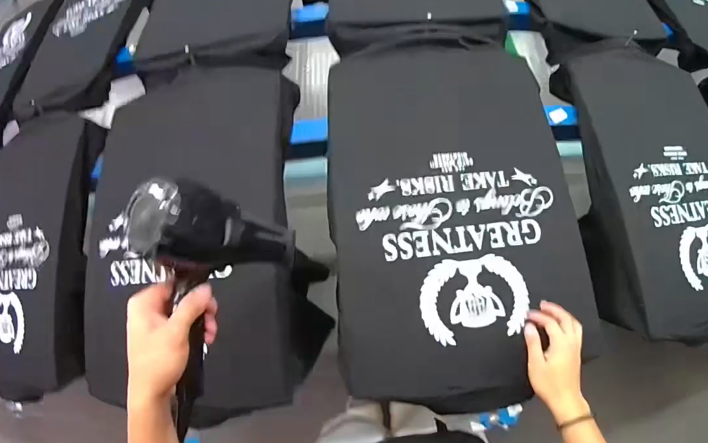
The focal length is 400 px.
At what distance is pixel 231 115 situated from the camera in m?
0.73

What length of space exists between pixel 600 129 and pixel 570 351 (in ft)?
1.50

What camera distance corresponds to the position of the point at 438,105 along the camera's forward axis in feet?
2.23

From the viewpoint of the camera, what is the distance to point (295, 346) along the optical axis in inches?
25.30

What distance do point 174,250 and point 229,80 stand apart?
56.0cm

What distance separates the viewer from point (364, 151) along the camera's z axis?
2.213 ft

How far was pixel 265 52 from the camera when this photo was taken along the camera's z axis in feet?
2.59

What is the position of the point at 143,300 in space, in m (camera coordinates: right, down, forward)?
(-0.202, 0.072, 0.334)

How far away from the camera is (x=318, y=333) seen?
72.8 centimetres

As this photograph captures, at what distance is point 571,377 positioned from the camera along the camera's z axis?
437 mm

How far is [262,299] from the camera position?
62.0 cm

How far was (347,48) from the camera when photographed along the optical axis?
787mm

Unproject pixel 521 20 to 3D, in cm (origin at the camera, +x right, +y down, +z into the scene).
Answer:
(41.2, -52.6, 87.0)

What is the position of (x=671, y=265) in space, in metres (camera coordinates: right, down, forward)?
(0.581, 0.083, 0.563)
